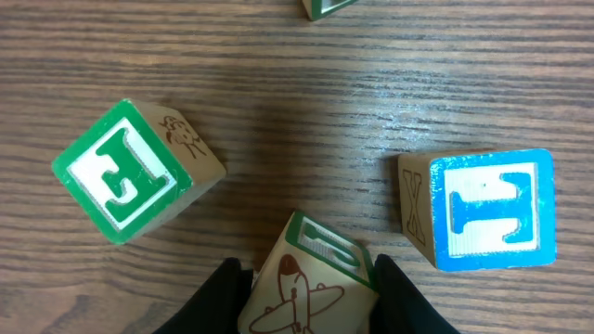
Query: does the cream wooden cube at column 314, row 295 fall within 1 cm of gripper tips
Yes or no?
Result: No.
